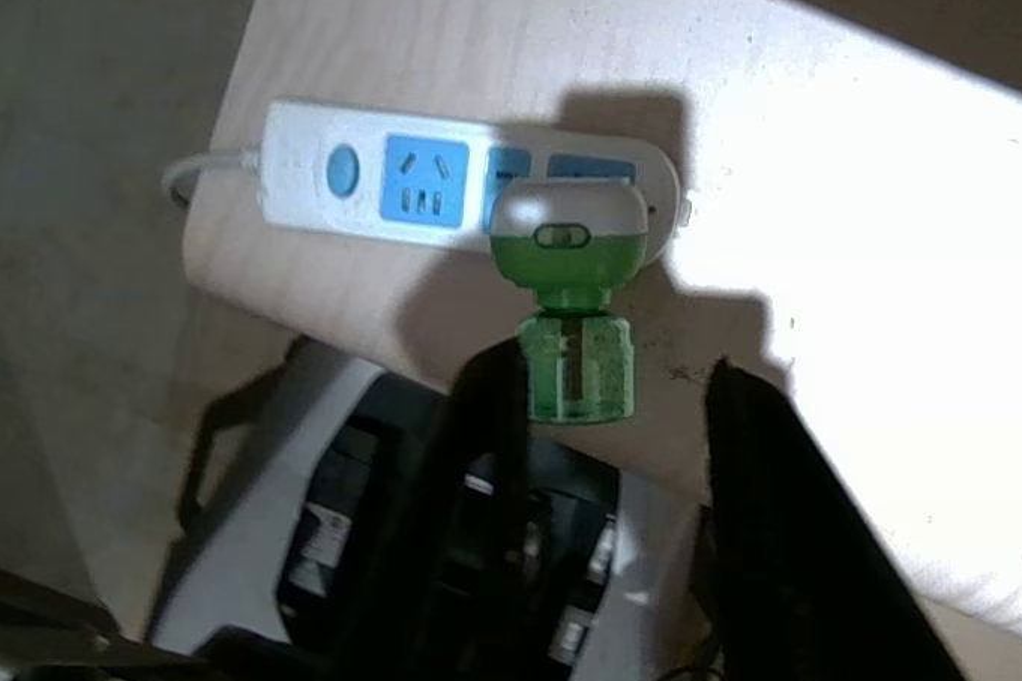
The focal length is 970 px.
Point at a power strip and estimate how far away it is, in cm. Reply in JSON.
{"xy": [396, 177], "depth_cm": 39.7}
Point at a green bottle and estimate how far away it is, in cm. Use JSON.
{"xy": [569, 222], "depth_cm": 30.5}
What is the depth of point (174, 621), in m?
1.041
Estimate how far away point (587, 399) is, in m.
0.329
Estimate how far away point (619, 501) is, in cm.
99.0
